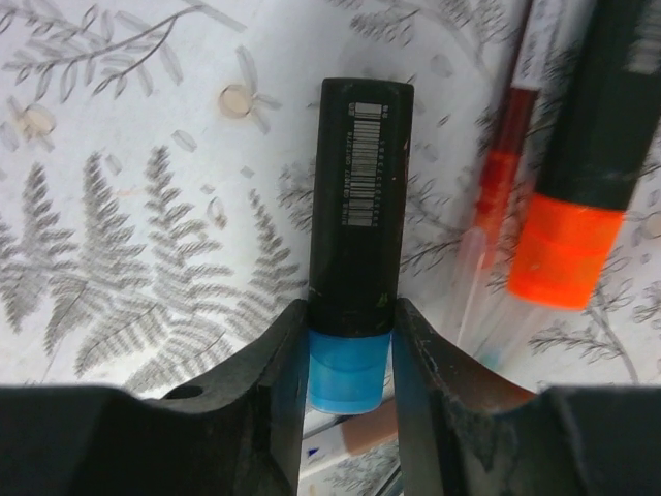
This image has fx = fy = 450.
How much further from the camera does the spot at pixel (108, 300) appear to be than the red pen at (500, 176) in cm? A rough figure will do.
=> around 3 cm
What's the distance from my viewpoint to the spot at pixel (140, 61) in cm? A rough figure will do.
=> around 12 cm
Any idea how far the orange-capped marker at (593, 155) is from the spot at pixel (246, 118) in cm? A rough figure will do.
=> around 9 cm
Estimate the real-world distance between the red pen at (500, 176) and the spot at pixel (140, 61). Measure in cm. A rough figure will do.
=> around 10 cm
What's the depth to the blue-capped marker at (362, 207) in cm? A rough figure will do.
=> around 12 cm
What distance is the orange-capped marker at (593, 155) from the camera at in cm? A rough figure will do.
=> around 11 cm
